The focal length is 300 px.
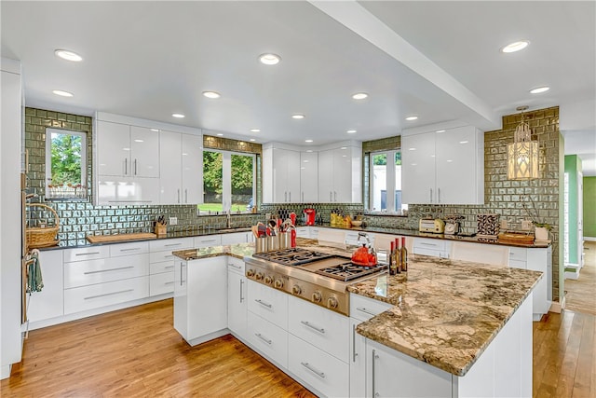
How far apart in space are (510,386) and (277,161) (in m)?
4.68

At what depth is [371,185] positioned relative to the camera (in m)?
5.73

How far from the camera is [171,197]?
4.39 metres

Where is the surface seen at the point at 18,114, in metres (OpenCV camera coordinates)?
(-2.24, -0.68, 2.38)

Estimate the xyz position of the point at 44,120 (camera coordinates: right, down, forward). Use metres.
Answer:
(-3.13, -0.96, 3.67)

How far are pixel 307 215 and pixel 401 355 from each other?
484 cm

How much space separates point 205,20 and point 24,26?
1166 millimetres

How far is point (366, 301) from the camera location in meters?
1.72

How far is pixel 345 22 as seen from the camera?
1588 millimetres

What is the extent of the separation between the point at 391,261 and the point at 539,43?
1858mm

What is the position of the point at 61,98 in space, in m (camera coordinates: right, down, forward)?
(-2.55, -1.09, 3.22)

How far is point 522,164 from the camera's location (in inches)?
110

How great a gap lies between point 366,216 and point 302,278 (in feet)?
12.4

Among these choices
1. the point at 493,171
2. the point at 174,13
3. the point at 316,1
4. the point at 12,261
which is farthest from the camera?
the point at 493,171

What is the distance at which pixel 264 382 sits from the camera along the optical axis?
2271mm

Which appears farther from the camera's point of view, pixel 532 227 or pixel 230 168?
pixel 230 168

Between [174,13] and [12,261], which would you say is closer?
[174,13]

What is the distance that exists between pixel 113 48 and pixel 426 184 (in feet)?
13.4

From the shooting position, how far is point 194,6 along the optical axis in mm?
1648

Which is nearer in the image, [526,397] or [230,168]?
[526,397]

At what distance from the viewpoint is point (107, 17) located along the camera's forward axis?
1.77 meters

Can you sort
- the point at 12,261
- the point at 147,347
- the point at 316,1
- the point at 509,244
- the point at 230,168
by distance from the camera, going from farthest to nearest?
the point at 230,168 → the point at 509,244 → the point at 147,347 → the point at 12,261 → the point at 316,1

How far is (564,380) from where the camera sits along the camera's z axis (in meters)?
2.33
